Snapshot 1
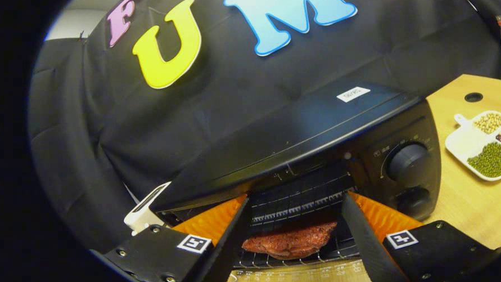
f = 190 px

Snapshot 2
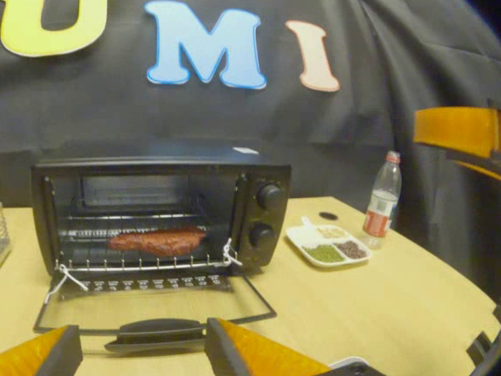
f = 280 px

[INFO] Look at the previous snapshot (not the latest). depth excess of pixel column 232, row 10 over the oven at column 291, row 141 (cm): 23.6
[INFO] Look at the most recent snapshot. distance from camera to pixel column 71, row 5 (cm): 49.6
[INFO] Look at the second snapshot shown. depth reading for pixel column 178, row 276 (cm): 39.6
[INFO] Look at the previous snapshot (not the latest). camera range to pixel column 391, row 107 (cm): 9.2
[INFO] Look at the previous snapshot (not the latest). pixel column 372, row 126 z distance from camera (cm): 9.3
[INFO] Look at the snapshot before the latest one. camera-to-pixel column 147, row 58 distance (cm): 51.0
